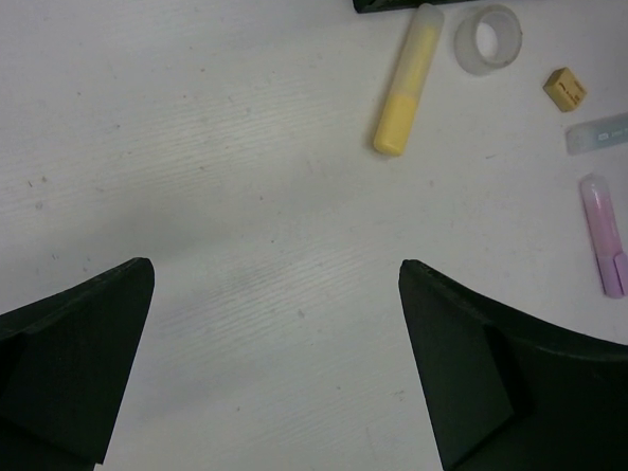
Q: Along the direction of approach, how far does the yellow highlighter lie ahead of the tips in m? Roughly is fine.
A: 0.20 meters
Q: how far ahead along the gripper direction is the small tan eraser
(in m) Roughly is fine.
A: 0.23 meters
Q: Am I to the right of the yellow highlighter, meaning I should slide left?
A: no
Q: The gripper must shift which way to line up with the small tan eraser, left or right?
A: right
